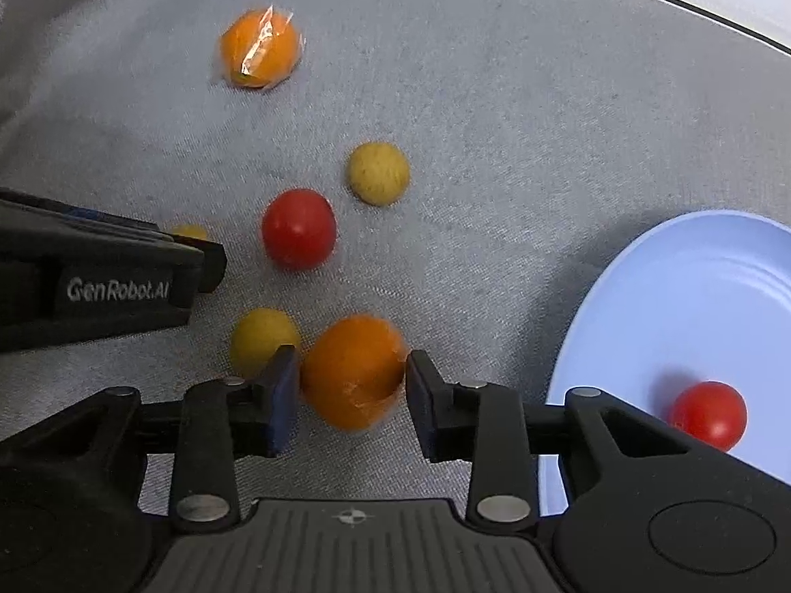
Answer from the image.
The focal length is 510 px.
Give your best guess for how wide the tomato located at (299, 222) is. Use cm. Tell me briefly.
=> Edge to edge, the tomato located at (299, 222) spans 2.9 cm.
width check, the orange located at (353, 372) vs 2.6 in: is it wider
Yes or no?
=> no
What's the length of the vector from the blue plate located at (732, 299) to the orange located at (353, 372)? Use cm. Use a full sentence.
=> Taking depth into account, the blue plate located at (732, 299) and the orange located at (353, 372) are 17.8 cm apart.
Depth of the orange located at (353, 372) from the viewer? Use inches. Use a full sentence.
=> The orange located at (353, 372) appears at a camera distance of 5.4 in.
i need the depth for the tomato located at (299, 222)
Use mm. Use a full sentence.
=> Relative to the camera, the tomato located at (299, 222) sits at a depth of 192 mm.
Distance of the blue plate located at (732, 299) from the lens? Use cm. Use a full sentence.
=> The range from the camera to the blue plate located at (732, 299) is 18.3 cm.
